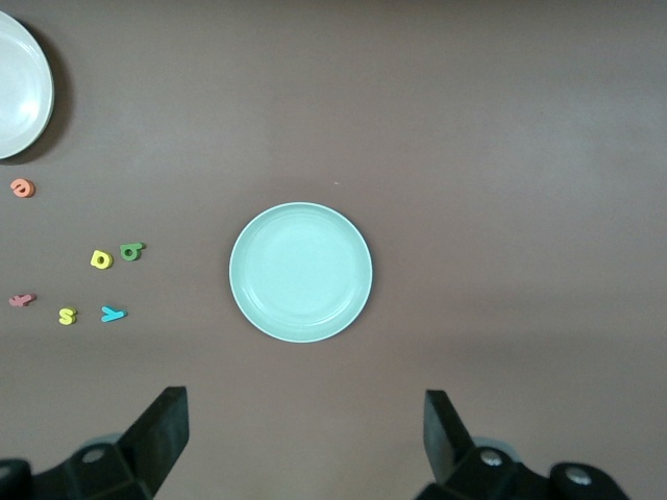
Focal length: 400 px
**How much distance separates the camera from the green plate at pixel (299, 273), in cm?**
approximately 58.1 cm

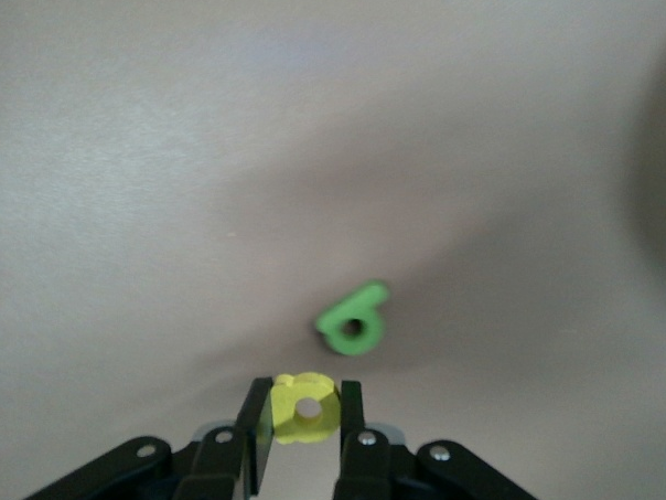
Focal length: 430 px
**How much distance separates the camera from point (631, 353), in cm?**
approximately 20.5 cm

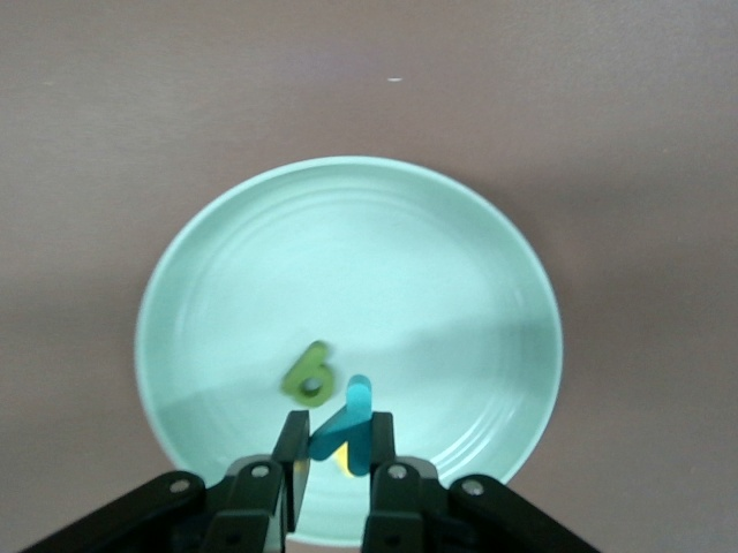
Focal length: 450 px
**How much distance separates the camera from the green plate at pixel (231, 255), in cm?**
approximately 21.0 cm

